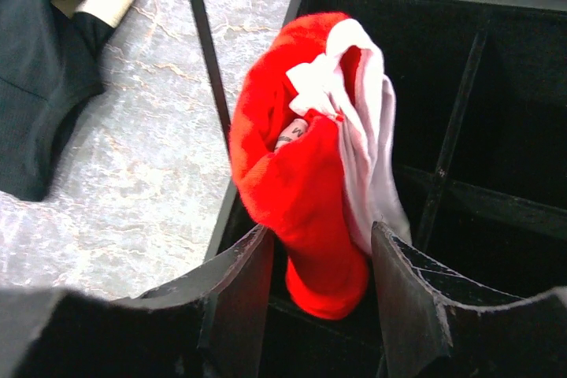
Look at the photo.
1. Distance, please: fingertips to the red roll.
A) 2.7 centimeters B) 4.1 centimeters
B)
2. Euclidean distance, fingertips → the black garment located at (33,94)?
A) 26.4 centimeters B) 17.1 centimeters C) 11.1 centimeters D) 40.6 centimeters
A)
